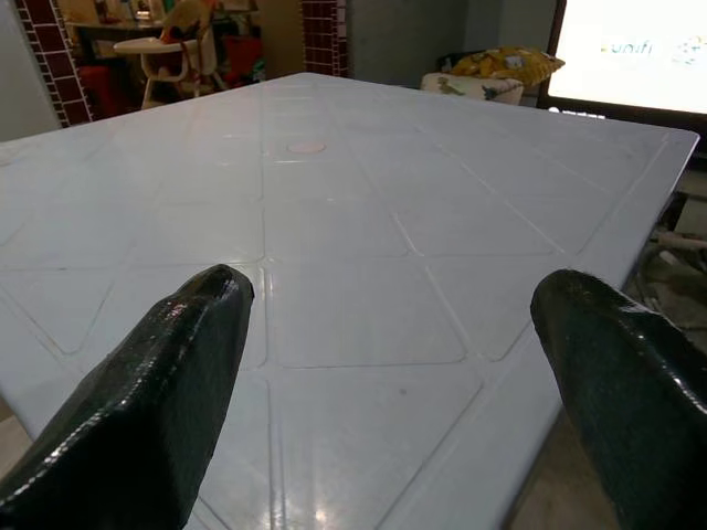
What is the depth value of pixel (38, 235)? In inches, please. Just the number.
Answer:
15.6
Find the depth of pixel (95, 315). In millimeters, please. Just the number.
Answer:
293
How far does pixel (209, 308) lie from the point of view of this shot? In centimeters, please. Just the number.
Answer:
7.8
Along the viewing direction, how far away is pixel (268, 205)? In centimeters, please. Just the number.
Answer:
42.8
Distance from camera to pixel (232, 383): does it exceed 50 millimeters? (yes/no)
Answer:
yes
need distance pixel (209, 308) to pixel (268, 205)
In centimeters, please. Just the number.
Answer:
36.0
